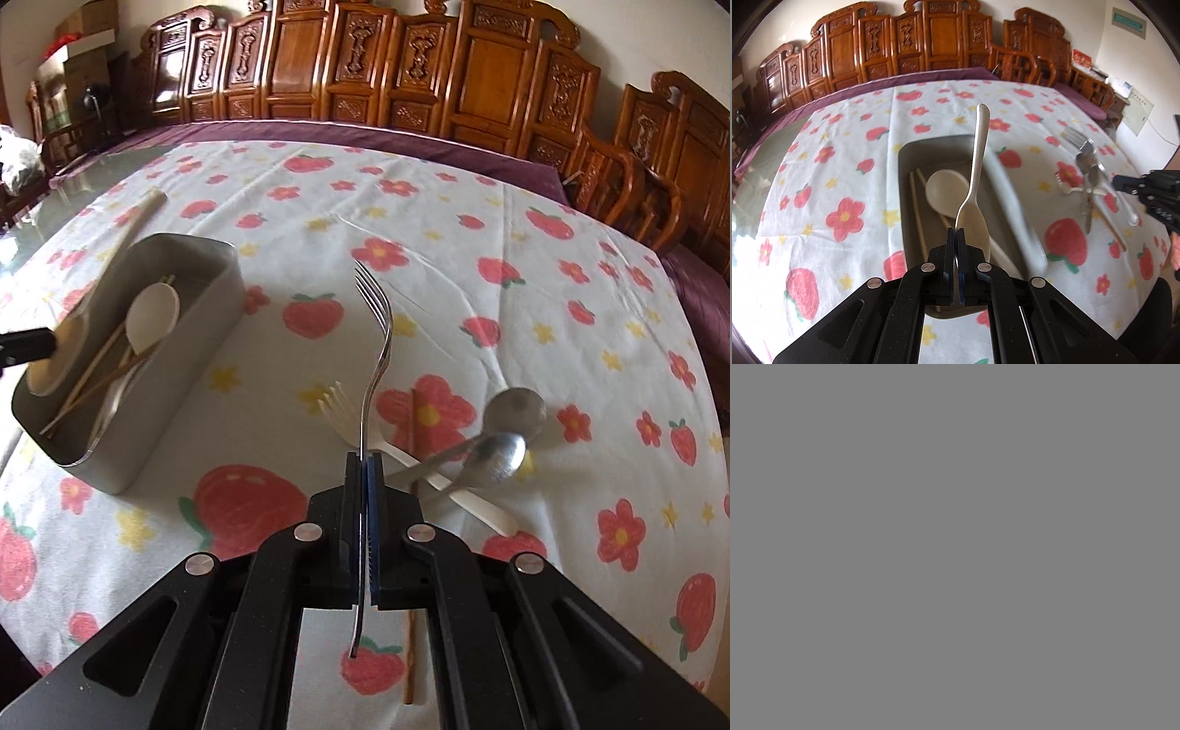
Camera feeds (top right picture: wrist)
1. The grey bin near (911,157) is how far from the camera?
9.0 inches.
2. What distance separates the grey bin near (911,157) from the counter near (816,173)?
8.4 inches.
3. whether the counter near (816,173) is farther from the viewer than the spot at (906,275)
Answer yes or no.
Yes.
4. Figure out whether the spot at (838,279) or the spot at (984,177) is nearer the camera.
The spot at (838,279).
